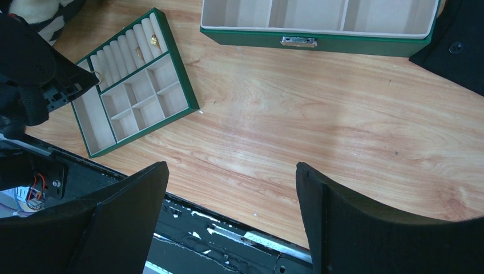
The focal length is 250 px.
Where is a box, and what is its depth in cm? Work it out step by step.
Position in the image: (141, 97)
Opposite edges: (106, 42), (149, 132)
Apparent size = sqrt((149 - 106)^2 + (132 - 42)^2) = 100 px
Real size ≈ 16.1 cm
Distance = focal length * real size / apparent size = 250 * 16.1 / 100 = 40.3 cm
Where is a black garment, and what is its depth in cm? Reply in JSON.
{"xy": [451, 57], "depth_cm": 24.9}
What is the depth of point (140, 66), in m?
0.364
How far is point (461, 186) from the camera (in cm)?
25.9
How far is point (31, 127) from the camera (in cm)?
49.1
